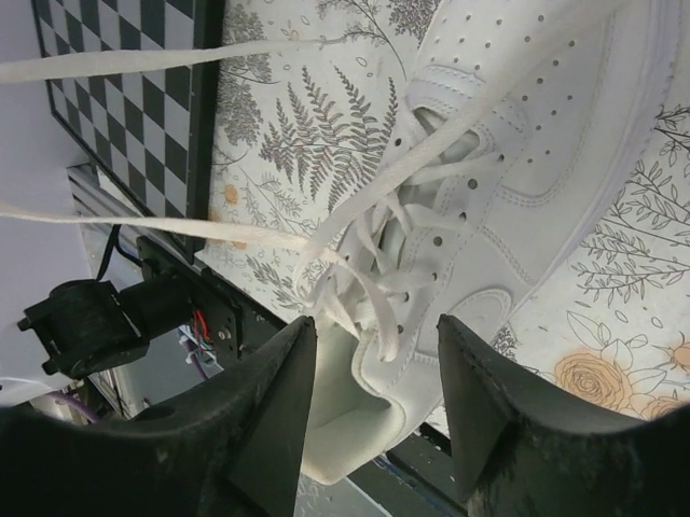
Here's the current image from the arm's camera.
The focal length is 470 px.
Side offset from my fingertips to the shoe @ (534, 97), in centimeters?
right 5.5 centimeters
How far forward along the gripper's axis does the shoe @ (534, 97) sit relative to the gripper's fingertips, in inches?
2.6 inches
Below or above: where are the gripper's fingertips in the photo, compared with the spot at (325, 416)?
above
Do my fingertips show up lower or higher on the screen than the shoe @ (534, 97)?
lower
